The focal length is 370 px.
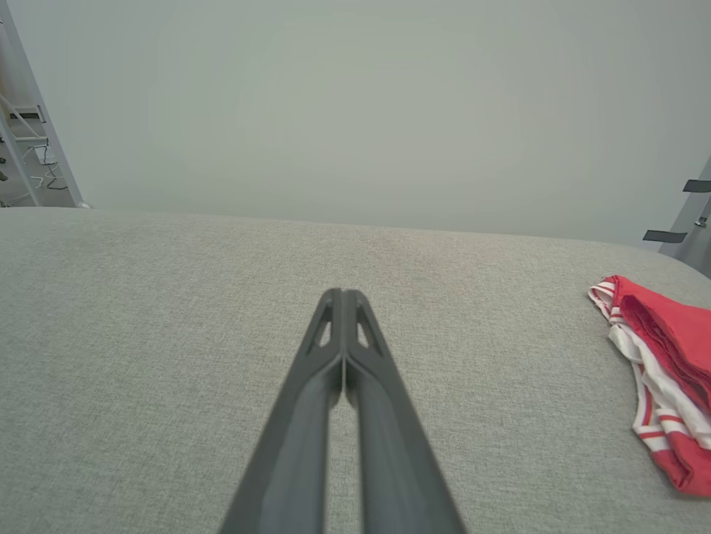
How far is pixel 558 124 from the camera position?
57.5 cm

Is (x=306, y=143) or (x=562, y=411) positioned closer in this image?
(x=562, y=411)

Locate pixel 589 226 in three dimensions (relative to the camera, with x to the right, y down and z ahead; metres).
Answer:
(0.411, -0.071, 0.665)

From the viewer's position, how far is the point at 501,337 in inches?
11.89

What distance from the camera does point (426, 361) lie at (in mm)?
275

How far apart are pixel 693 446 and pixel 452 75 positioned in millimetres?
519

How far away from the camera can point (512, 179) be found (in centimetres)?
63.2

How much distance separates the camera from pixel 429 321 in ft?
1.023

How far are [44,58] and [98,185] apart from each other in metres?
0.258

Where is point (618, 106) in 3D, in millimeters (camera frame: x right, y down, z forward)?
(387, -237, 550)

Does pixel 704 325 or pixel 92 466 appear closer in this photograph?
pixel 92 466

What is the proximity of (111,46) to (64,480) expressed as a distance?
0.692 meters

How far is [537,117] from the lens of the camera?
1.876 feet

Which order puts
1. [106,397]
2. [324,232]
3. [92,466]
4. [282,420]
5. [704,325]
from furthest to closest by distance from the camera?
[324,232]
[704,325]
[106,397]
[92,466]
[282,420]

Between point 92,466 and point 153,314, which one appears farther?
point 153,314

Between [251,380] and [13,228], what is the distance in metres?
0.437

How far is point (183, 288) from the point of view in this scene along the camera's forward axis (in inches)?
13.10

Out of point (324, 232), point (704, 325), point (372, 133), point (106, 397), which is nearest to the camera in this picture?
point (106, 397)

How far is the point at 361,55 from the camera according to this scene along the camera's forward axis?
549 mm

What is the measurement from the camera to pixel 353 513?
0.626 ft

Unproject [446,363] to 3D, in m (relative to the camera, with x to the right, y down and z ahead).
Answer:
(0.067, 0.072, 0.275)

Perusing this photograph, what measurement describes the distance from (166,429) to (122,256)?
0.237 metres

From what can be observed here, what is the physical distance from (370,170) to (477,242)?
0.275 meters
